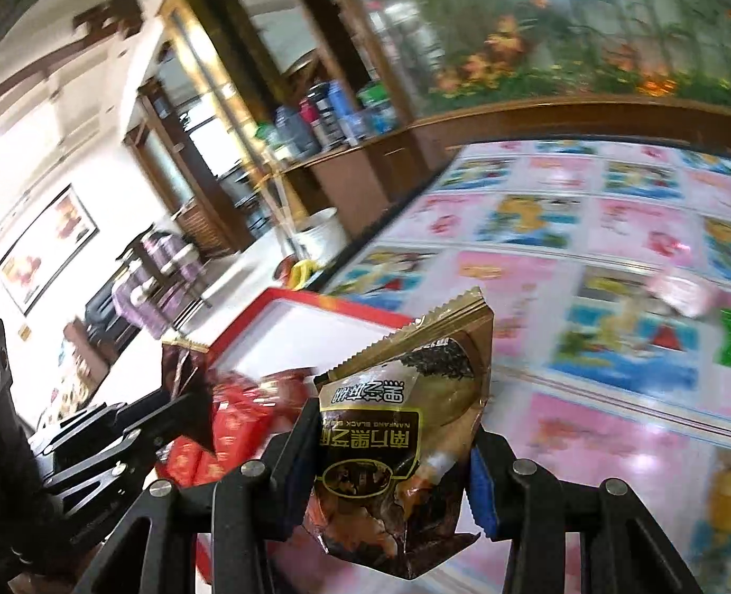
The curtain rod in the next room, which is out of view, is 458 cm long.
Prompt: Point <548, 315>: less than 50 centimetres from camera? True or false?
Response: true

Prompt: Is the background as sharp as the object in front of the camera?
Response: No, the background is blurrier than the object in front.

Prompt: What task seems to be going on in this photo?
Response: A gripper seems to be picking up or moving a packaged snack near a box of packets.

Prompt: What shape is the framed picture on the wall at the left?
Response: The framed picture is rectangular.

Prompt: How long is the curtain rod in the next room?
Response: 458 cm

